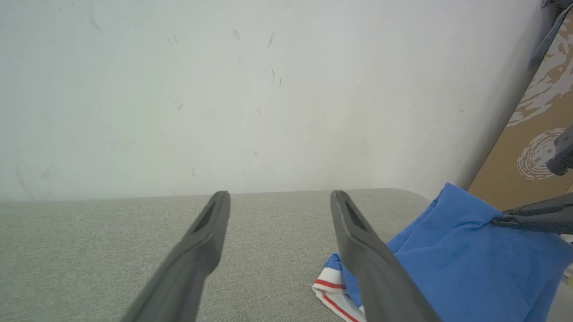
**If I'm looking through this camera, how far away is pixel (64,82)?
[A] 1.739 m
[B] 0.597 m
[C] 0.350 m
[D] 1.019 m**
[C] 0.350 m

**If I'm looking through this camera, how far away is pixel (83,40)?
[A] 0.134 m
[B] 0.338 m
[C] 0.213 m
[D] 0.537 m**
[B] 0.338 m

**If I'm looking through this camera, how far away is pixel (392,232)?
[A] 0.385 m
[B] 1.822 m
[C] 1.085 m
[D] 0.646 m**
[A] 0.385 m

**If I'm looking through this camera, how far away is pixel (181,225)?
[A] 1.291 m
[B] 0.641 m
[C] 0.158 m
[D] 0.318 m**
[D] 0.318 m

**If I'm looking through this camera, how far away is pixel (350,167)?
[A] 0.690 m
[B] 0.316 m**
[A] 0.690 m

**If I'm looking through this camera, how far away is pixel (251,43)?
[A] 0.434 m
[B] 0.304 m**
[A] 0.434 m

